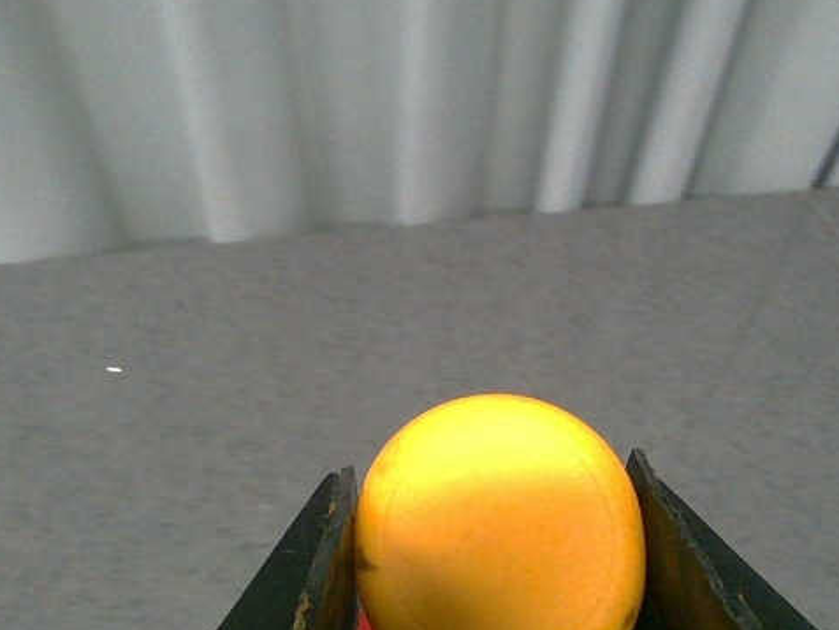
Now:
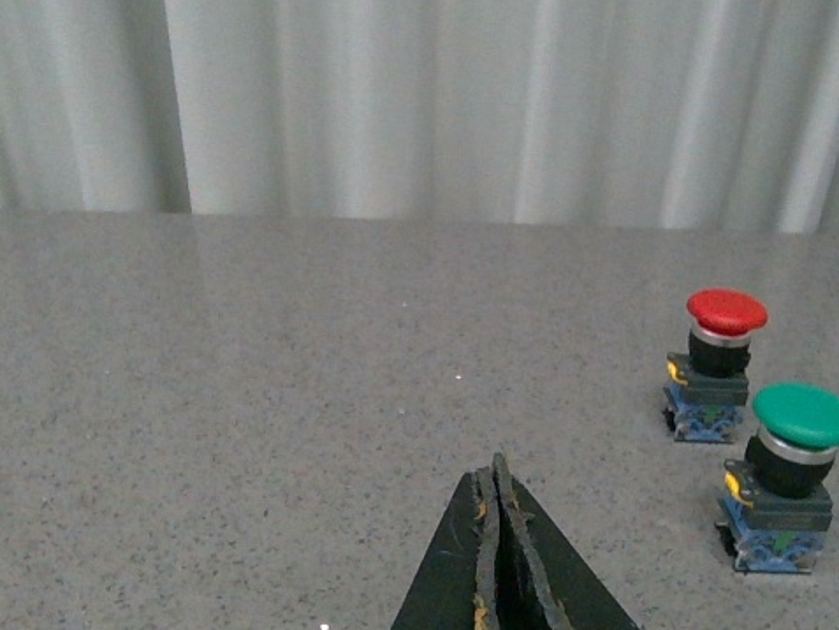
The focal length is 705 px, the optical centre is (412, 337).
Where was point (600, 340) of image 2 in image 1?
[275, 510]
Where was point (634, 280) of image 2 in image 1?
[344, 353]
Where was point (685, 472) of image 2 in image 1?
out of view
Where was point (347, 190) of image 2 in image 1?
out of view
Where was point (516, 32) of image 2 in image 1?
[137, 5]
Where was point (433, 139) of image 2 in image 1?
[68, 152]
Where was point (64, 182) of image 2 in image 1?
out of view
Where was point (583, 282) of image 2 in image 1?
[277, 368]
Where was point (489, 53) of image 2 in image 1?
[110, 34]
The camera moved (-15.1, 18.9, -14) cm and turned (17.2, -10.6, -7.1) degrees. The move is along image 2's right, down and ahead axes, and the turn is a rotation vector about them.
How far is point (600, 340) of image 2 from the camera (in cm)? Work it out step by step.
Match in image 1: (275, 510)
Lens distortion: small
With the camera's turn undone = (275, 510) rotated by (-17.2, 10.6, 7.1) degrees = (363, 740)
Parallax in y = 740 - 340 = 400 px
Pixels from centre = 740 - 337 = 403 px
Depth = (focal length * move down - pixels from centre * move ahead) / parallax = (705 * 18.9 - 403 * (-14)) / 400 = (13324.5 - (-5642)) / 400 = 18966.5 / 400 = 47.4 cm
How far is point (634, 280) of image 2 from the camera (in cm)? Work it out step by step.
Match in image 1: (344, 353)
Lens distortion: small
With the camera's turn undone = (344, 353) rotated by (-17.2, 10.6, 7.1) degrees = (460, 572)
Parallax in y = 572 - 280 = 292 px
Pixels from centre = 572 - 337 = 235 px
Depth = (focal length * move down - pixels from centre * move ahead) / parallax = (705 * 18.9 - 235 * (-14)) / 292 = (13324.5 - (-3290)) / 292 = 16614.5 / 292 = 56.9 cm
